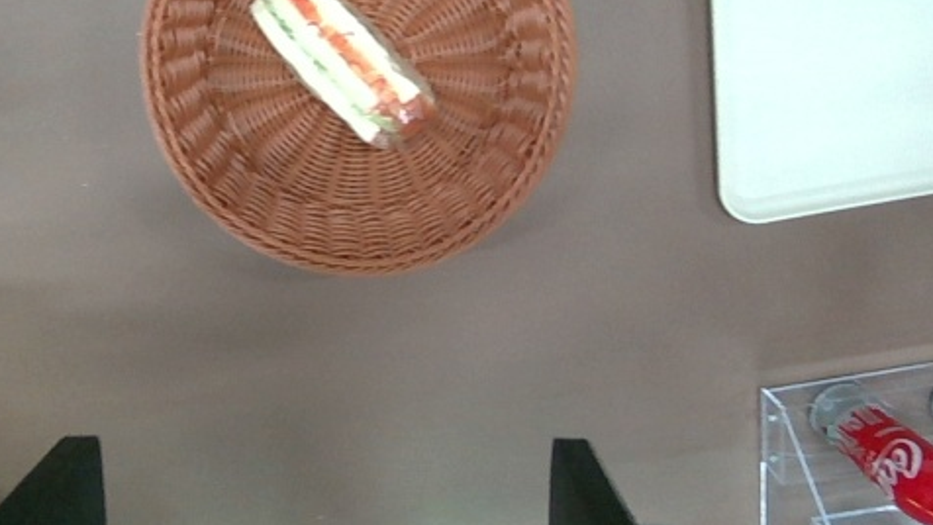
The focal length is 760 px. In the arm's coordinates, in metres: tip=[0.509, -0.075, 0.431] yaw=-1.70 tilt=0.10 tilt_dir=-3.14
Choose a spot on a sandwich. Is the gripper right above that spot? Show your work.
Sandwich: at (340, 51)
Going straight down, the gripper lands at: (362, 126)
Offset right in the image ≈ -0.011 m
Offset up in the image ≈ 0.062 m
Image right, in the arm's axes = (cos(yaw), sin(yaw)) = (cos(-1.70), sin(-1.70)) = (-0.129, -0.992)
Image up, in the arm's axes = (-sin(yaw), cos(yaw)) = (0.992, -0.129)
Move = offset right × image right + offset up × image up = -0.011 × (-0.129, -0.992) + 0.062 × (0.992, -0.129) = (0.063, 0.003) m
Goal = tip + move = (0.509, -0.075) + (0.063, 0.003) = (0.572, -0.072) m
Length of the move = √(0.063² + 0.003²) = 0.063 m
Lined up (within 0.02 m)? 0.063 ≥ 0.02, so no
